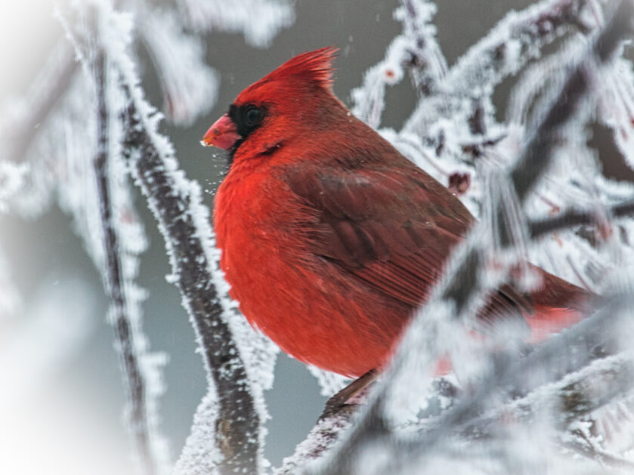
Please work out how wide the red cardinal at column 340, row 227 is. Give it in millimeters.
94 mm

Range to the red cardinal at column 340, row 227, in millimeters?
469 mm

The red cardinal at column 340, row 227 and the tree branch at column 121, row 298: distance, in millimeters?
100 mm

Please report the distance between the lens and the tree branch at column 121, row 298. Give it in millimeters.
478 mm

